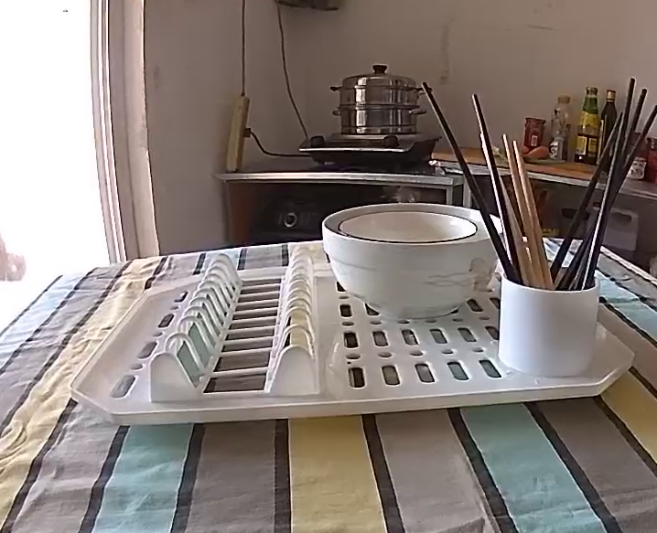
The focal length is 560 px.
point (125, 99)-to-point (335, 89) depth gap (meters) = 0.3
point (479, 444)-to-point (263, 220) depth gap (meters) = 1.6
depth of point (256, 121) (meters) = 1.8
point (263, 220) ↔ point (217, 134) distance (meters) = 0.3
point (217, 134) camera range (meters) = 1.7
